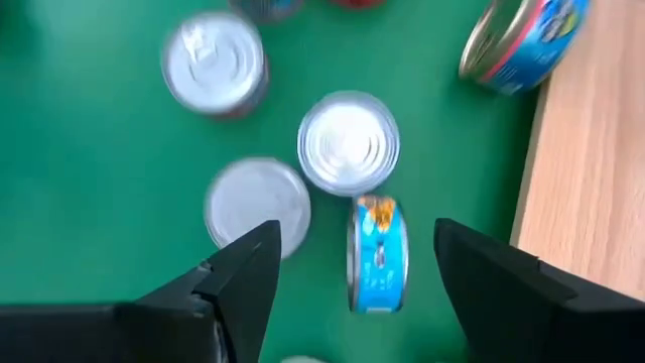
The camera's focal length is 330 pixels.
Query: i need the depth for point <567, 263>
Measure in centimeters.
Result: 24.3
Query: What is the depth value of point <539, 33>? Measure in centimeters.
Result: 22.6
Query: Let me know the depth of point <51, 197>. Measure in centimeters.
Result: 30.7
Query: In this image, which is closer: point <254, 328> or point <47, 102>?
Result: point <254, 328>
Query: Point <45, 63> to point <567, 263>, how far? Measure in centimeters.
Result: 48.7
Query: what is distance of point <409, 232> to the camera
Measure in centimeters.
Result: 29.2
